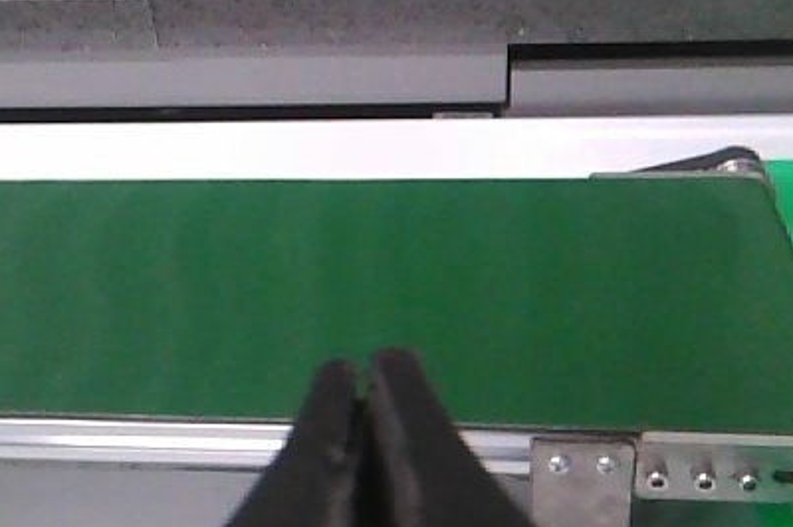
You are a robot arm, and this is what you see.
### How far is the metal bracket from where the fingertips are in mm?
Approx. 235 millimeters

